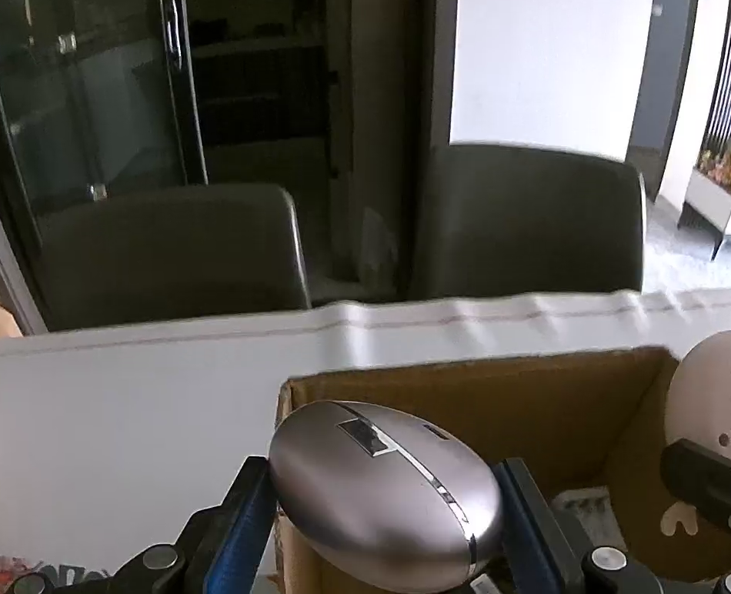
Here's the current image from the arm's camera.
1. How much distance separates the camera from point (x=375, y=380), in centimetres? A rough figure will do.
24 centimetres
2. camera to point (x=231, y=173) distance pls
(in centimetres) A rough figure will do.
268 centimetres
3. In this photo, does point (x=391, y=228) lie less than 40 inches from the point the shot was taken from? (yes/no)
no
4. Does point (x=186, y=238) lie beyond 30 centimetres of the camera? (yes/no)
yes
